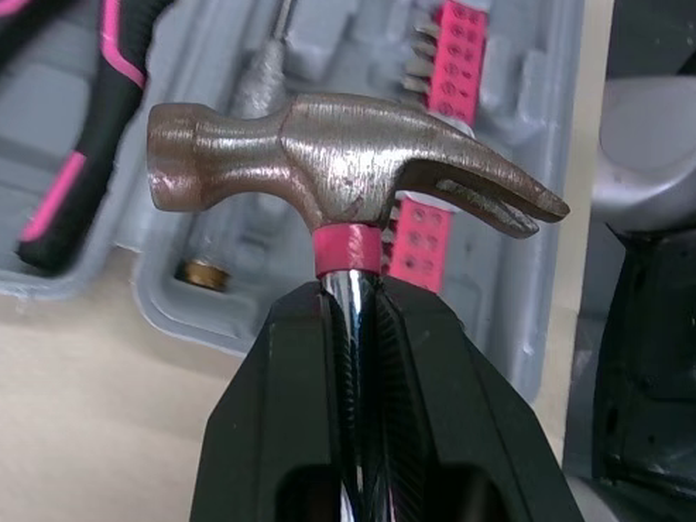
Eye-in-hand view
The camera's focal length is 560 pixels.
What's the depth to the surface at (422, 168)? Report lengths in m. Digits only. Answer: 0.100
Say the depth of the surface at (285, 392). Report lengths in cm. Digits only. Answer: 6.5
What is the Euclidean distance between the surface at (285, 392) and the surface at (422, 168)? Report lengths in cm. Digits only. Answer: 5.1
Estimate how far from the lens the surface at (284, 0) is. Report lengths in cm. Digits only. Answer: 17.9
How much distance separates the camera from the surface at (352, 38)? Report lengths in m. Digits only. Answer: 0.188
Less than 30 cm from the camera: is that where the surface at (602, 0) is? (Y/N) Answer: Y.
